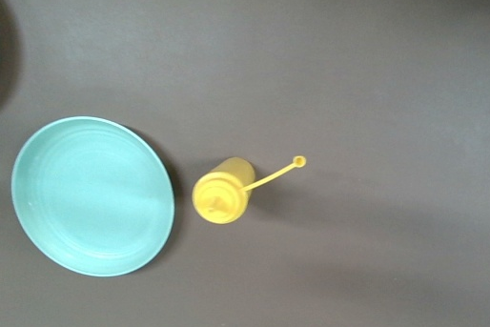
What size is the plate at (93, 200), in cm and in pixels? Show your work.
Physical size: about 19.9 cm
Edge pixels: (32, 136), (153, 256)
Size in pixels = sqrt((153 - 32)^2 + (256 - 136)^2) = 170 px
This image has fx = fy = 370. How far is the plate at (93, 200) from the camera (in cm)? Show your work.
Depth = focal length * physical size / size in pixels = 370 * 19.9 / 170 = 43.3 cm
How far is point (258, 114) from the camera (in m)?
0.443
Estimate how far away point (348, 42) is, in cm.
42.1
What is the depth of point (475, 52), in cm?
42.1
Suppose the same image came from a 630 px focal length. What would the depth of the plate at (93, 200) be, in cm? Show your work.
Depth = focal length * physical size / size in pixels = 630 * 19.9 / 170 = 73.7 cm
